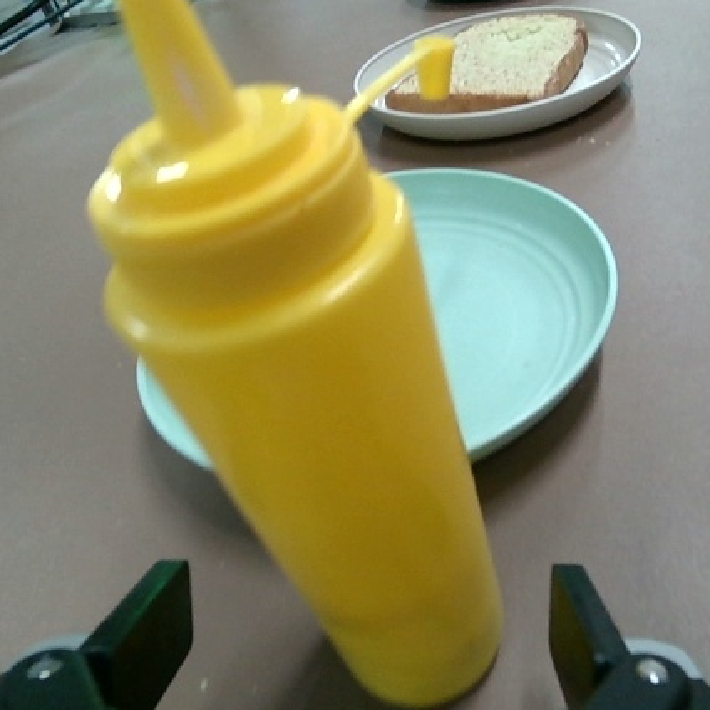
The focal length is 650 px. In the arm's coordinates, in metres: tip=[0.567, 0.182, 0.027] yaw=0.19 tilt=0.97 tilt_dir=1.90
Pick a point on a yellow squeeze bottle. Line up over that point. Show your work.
Yellow squeeze bottle: pixel (300, 375)
Where the gripper would land: (377, 580)
Gap right in the image ~ 0.013 m (as if seen from straight overhead; perspective puts the point's pixel left of the landing spot)
Gap up in the image ~ -0.021 m (as if seen from straight overhead; perspective puts the point's pixel above the landing spot)
Image right, in the arm's axes = (cos(yaw), sin(yaw)) = (cos(0.19), sin(0.19)) = (0.982, 0.189)
Image up, in the arm's axes = (-sin(yaw), cos(yaw)) = (-0.189, 0.982)
Move = gap right * image right + gap up * image up = 0.013 * (0.982, 0.189) + (-0.021) * (-0.189, 0.982) = (0.017, -0.018) m
Goal = tip + move = (0.567, 0.182) + (0.017, -0.018) = (0.584, 0.164) m
Length of the move = sqrt(0.017**2 + (-0.018)**2) = 0.025 m
Already lined up (within 0.02 m)? 0.025 >= 0.02, so no
